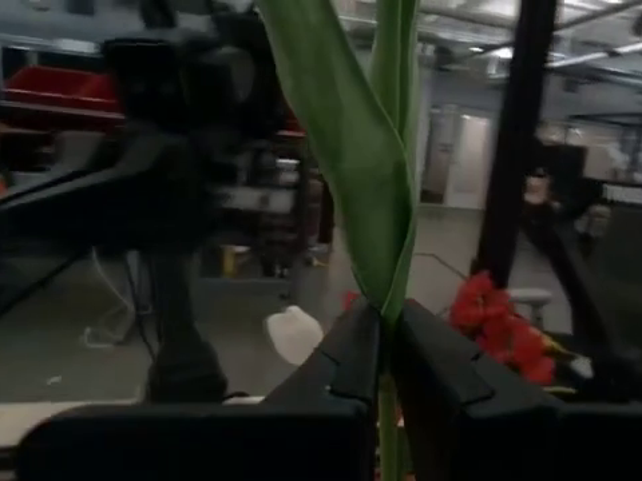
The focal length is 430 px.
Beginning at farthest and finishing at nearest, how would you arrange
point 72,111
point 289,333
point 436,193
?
point 436,193 → point 72,111 → point 289,333

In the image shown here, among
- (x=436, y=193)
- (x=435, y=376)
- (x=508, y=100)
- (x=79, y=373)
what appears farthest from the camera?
(x=436, y=193)

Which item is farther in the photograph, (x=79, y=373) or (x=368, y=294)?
(x=79, y=373)

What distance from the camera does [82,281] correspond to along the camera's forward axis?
11.025ft

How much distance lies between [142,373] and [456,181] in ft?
13.02

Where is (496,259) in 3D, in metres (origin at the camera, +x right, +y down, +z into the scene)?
(0.206, 0.023, 0.492)

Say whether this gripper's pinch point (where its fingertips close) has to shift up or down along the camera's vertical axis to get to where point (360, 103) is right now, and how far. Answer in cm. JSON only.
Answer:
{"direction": "up", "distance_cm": 5.1}

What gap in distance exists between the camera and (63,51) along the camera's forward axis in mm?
3617

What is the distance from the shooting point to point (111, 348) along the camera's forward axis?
2460mm

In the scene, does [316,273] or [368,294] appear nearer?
[368,294]

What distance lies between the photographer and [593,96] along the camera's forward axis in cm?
415.1

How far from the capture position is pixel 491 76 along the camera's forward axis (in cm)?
470.3

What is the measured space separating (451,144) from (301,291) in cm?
271.2

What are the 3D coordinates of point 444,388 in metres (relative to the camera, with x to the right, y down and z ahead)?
(0.019, 0.023, 0.065)

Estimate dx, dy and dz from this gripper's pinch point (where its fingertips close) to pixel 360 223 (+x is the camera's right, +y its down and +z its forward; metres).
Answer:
(-0.009, -0.024, -0.008)

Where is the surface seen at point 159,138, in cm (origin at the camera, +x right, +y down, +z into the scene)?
(-7.8, -5.0, 21.6)

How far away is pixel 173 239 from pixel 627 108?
5.13 metres

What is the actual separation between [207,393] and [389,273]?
17.82 inches

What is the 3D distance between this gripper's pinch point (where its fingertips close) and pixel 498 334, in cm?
18.4

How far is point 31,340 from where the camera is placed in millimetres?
2485

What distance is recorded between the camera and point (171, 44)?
0.746 ft

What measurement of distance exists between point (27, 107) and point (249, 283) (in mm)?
2110

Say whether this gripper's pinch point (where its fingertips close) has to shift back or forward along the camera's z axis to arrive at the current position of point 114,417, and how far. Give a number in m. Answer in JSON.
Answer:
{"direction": "back", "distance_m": 0.072}

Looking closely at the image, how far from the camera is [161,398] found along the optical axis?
479mm

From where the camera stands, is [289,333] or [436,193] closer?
[289,333]

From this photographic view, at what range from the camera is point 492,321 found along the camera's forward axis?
0.27 meters
